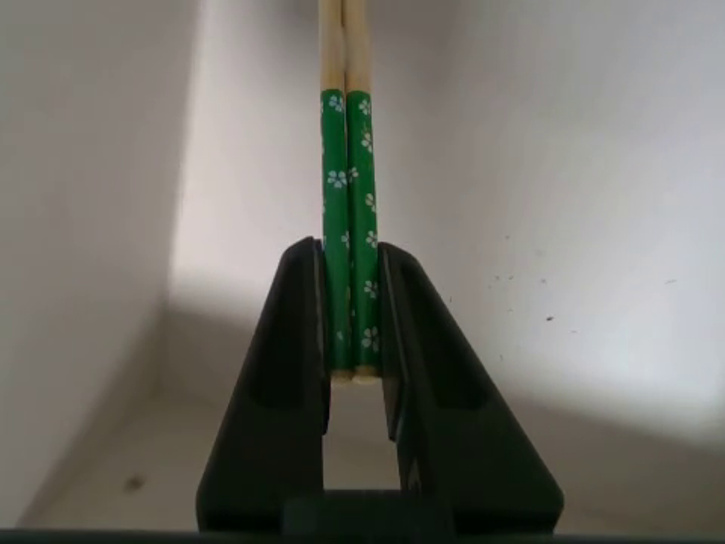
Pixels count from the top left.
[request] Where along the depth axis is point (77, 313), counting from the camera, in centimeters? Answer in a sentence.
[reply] Point (77, 313) has a depth from the camera of 18.2 centimeters.
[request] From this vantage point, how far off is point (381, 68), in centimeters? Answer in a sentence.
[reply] Looking through the camera, point (381, 68) is about 21.8 centimeters away.
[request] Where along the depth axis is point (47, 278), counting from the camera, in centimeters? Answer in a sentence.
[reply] The image puts point (47, 278) at a depth of 15.8 centimeters.
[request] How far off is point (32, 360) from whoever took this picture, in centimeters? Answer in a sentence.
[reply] In camera coordinates, point (32, 360) has a depth of 16.0 centimeters.
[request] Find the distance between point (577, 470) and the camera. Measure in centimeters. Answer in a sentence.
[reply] The image puts point (577, 470) at a depth of 28.4 centimeters.
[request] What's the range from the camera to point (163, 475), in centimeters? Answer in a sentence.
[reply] From the lens, point (163, 475) is about 23.8 centimeters away.
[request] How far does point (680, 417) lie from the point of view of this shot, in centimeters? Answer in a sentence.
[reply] The camera depth at point (680, 417) is 26.9 centimeters.
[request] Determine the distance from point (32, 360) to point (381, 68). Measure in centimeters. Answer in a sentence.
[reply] From point (32, 360) to point (381, 68) it is 18.0 centimeters.
